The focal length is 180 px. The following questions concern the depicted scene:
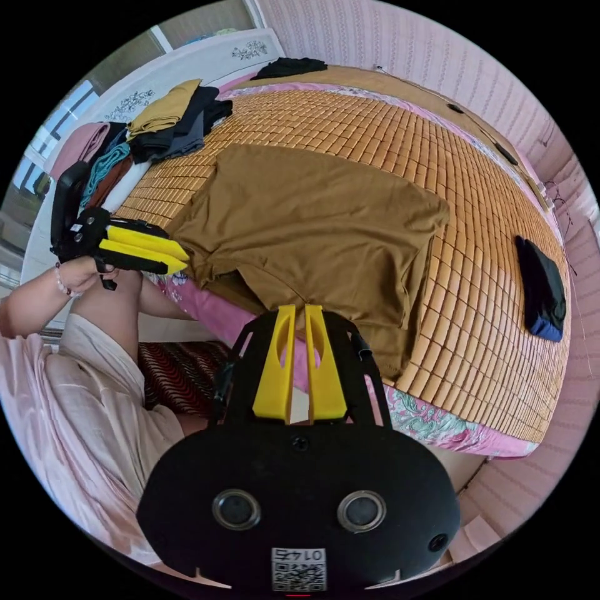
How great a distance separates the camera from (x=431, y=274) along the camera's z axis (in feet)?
0.786

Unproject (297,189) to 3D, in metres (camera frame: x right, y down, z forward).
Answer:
(-0.007, -0.207, 0.275)

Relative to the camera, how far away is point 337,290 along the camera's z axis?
0.813ft

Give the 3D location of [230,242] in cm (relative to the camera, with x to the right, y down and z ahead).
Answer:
(-12.0, -10.7, 27.6)

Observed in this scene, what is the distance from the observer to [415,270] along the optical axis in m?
0.232

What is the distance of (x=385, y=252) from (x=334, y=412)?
252 millimetres

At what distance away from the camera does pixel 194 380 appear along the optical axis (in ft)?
1.512

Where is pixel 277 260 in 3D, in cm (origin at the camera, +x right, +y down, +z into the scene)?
(-3.6, -6.9, 26.3)

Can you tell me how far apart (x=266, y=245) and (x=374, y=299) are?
18.4cm

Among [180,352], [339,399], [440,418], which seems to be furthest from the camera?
[180,352]

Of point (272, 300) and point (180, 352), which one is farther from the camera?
point (180, 352)

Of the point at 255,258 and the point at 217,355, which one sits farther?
the point at 217,355

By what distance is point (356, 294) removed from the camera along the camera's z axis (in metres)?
0.246

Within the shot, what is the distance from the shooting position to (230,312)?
28.0 centimetres

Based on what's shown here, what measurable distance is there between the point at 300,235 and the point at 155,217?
414 millimetres

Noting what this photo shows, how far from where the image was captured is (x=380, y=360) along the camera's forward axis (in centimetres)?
23.1

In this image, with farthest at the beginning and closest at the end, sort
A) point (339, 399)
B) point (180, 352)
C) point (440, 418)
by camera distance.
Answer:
point (180, 352) > point (440, 418) > point (339, 399)

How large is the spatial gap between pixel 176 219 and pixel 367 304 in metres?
0.431

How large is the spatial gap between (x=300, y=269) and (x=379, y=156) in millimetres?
353

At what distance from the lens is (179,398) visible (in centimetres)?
36.7

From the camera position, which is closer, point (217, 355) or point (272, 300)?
point (272, 300)

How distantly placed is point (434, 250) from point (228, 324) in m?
0.380

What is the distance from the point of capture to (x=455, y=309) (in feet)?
0.745
